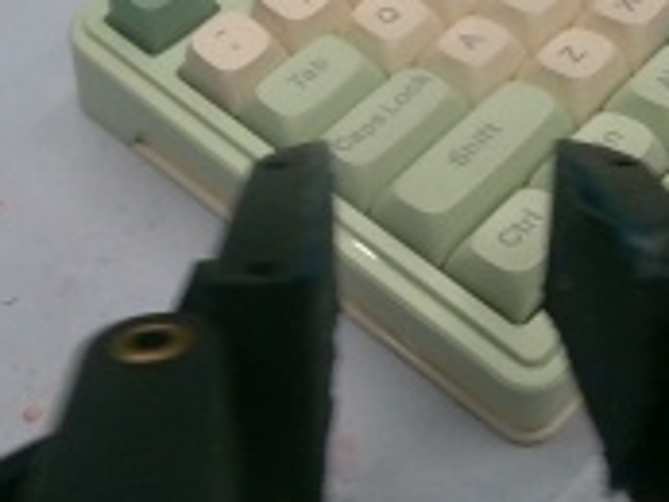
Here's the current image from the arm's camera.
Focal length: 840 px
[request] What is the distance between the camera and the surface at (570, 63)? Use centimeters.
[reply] 16.4 cm
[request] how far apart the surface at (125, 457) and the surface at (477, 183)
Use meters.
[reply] 0.099 m
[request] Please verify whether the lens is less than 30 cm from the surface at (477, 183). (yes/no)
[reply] yes
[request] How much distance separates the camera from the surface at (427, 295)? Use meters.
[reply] 0.150 m
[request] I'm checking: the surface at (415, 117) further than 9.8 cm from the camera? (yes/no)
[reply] yes
